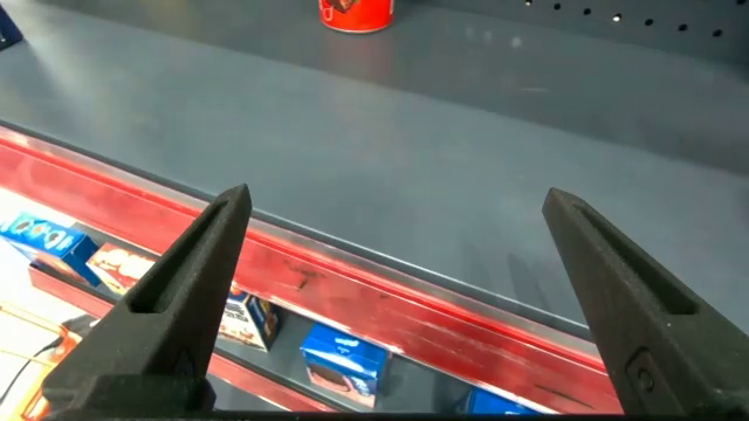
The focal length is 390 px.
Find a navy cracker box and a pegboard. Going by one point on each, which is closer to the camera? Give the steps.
Navy cracker box: at (346, 363), depth ≈ 40.6 cm
Pegboard: at (698, 28), depth ≈ 31.8 cm
Compare the depths: 31.8 < 40.6
Closer: pegboard
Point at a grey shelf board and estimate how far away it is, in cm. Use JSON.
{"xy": [402, 133], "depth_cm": 22.8}
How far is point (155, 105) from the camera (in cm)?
24.0
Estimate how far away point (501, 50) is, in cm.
30.2
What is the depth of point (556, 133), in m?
0.23
